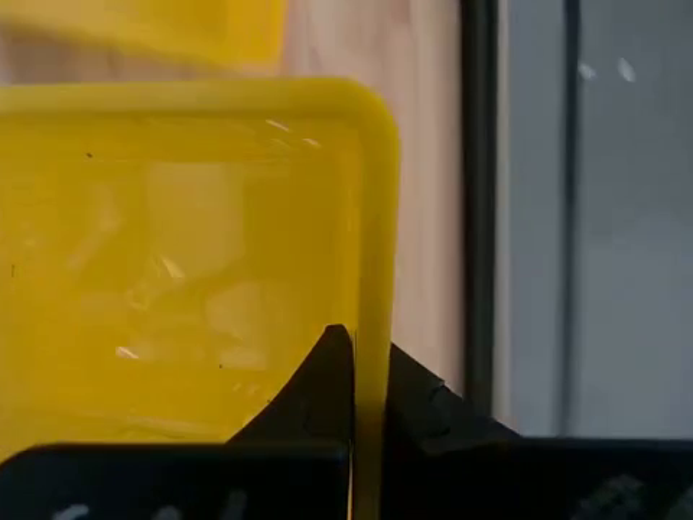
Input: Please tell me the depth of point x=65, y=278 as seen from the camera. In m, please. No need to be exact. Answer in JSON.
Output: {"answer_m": 0.13}
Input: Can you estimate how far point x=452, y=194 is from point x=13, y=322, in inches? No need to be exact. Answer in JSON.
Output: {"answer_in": 11}
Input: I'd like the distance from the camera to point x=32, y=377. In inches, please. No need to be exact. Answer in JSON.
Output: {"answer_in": 5}
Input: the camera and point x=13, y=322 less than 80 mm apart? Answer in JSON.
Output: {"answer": false}
